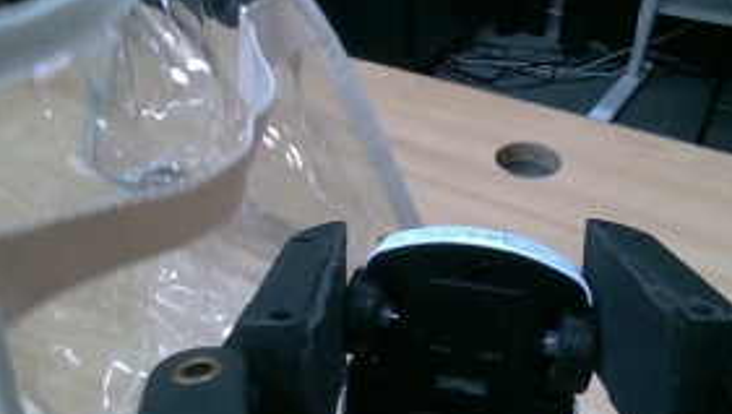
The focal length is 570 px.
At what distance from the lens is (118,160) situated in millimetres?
395

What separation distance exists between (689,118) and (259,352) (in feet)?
6.00

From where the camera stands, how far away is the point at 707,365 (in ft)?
0.22

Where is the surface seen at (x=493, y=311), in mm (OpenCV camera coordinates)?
(21, 17, 89)

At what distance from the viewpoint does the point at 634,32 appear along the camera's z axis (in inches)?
73.15

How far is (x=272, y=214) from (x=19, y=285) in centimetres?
25.7

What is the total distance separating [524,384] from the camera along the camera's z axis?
0.291ft

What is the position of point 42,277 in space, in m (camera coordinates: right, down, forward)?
(-0.070, 0.016, 0.130)

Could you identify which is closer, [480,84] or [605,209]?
[605,209]

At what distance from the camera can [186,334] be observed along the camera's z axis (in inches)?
12.12

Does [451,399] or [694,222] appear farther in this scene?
[694,222]

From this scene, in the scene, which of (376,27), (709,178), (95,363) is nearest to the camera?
(95,363)

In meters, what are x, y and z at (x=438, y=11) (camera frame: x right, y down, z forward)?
(0.229, -0.601, 1.745)

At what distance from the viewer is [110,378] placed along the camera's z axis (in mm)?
290

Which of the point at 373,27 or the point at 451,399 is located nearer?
the point at 451,399

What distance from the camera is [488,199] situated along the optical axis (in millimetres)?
383

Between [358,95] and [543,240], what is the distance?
0.17 meters

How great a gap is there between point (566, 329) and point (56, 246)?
0.11m

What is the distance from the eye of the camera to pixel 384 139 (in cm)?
25.1

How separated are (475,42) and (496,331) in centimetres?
210.4

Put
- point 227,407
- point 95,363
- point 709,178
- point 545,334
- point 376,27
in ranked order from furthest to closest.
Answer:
point 376,27 > point 709,178 > point 95,363 > point 545,334 > point 227,407

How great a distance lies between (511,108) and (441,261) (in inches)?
16.32

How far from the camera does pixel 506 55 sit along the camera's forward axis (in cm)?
195.9
